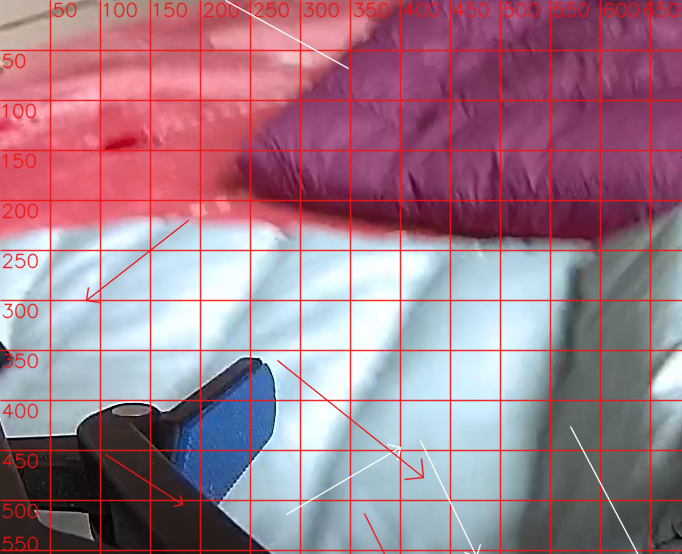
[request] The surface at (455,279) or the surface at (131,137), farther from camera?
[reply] the surface at (131,137)
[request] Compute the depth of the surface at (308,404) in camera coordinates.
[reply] 19.5 cm
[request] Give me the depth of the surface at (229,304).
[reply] 23.3 cm
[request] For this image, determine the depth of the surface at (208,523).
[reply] 7.4 cm
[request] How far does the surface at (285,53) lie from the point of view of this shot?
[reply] 83.7 cm
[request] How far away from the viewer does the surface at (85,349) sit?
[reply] 22.5 cm
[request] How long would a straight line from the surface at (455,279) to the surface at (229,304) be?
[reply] 7.0 cm
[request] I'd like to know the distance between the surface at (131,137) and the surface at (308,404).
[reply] 48.0 cm
